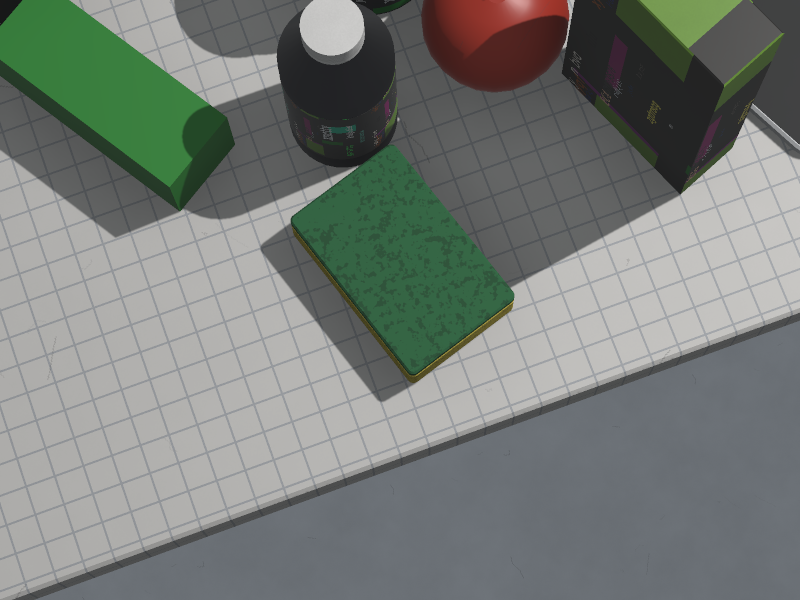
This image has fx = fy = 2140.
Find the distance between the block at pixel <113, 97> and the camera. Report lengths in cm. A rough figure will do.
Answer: 109
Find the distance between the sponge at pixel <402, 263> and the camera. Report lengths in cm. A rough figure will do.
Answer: 108
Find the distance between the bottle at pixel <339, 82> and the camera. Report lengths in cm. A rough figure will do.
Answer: 102
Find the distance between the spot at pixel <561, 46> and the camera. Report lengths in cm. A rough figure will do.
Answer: 109
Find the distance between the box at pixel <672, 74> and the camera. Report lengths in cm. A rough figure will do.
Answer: 99
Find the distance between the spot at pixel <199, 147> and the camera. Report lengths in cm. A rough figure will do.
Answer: 108
